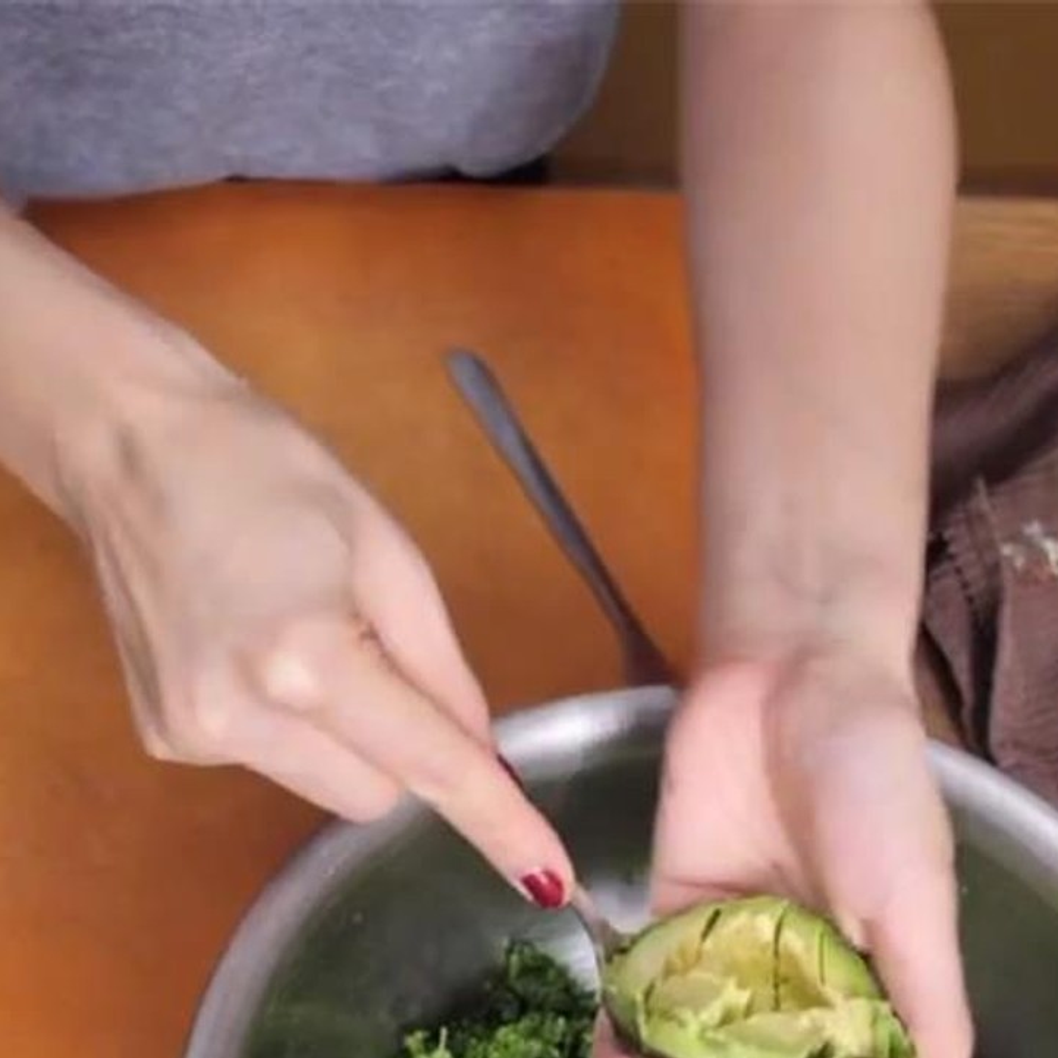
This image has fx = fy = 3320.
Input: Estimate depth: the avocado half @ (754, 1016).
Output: The depth is 98.5 centimetres.
